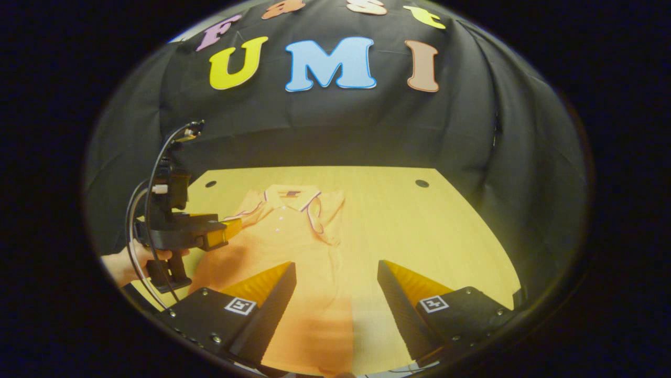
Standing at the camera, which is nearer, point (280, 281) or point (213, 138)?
point (280, 281)

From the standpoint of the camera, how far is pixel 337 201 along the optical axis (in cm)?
43.7

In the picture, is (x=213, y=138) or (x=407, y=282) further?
(x=213, y=138)

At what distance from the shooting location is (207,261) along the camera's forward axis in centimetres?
26.3

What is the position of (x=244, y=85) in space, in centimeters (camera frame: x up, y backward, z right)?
(52.1, -48.6, -39.0)

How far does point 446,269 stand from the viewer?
263mm

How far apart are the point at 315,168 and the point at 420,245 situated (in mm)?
491

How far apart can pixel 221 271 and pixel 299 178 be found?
42.3cm

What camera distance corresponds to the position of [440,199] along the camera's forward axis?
0.470m

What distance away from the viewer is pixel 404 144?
634 millimetres

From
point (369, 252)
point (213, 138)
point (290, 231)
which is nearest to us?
point (369, 252)

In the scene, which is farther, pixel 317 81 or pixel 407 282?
pixel 317 81

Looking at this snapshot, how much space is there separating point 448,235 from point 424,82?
0.638m

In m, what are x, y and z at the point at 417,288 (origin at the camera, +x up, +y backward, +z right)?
(-0.075, -0.088, 0.056)

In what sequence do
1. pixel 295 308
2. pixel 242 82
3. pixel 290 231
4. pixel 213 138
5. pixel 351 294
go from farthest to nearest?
pixel 213 138
pixel 242 82
pixel 290 231
pixel 351 294
pixel 295 308

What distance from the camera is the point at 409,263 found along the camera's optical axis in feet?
0.956

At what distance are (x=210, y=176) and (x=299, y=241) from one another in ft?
1.975

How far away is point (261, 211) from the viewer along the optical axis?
402mm

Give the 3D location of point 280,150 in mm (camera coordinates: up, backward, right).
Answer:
(205, -660, -234)

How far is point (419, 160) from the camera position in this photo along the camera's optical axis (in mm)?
671

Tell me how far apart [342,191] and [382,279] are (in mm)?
353

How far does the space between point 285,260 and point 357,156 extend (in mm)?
531

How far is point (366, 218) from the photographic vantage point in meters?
0.411
